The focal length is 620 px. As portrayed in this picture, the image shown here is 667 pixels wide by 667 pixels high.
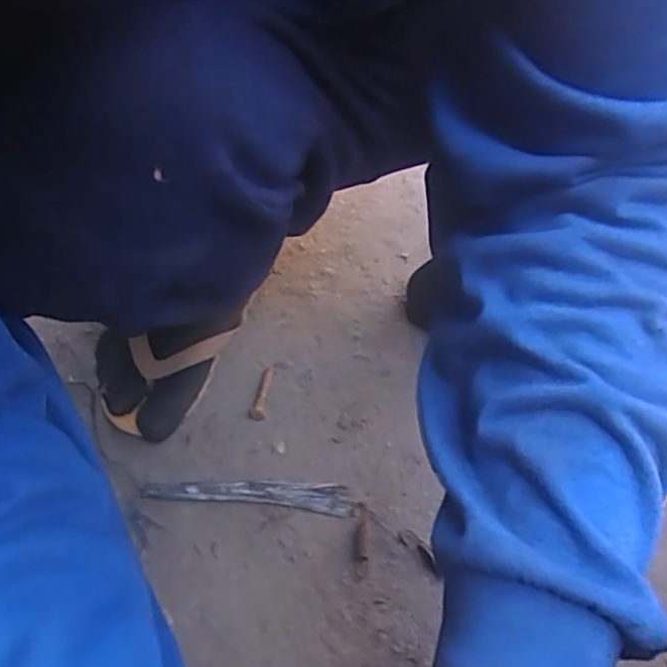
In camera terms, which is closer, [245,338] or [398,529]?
[398,529]

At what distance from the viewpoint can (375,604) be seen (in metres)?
0.431

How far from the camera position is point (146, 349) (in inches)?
19.19

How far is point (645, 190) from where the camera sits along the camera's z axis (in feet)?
0.748

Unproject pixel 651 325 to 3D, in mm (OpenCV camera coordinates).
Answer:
(107, -2, 222)

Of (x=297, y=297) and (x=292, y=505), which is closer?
(x=292, y=505)

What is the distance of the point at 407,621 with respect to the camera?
419 mm

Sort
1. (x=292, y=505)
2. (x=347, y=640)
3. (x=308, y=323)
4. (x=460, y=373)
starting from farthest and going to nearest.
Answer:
(x=308, y=323) > (x=292, y=505) > (x=347, y=640) > (x=460, y=373)

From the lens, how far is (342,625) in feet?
1.371

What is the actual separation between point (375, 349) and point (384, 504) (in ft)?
0.528

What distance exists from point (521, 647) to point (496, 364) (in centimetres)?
10.0

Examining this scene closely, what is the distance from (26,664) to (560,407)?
19.5 cm

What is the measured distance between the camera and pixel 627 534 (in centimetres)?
20.5

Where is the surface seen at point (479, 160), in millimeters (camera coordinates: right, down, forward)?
(58, -69, 260)

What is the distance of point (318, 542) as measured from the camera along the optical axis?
1.480 feet

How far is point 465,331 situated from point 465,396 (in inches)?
1.07

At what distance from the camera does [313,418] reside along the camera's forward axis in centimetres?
52.7

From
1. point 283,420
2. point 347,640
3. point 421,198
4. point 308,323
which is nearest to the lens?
point 347,640

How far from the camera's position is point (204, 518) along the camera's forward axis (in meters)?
0.444

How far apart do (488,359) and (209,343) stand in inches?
12.39

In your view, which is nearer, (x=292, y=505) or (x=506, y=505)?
(x=506, y=505)

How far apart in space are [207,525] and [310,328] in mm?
220

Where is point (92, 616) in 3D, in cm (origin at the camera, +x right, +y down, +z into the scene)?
(-8.5, 10.0, 20.9)
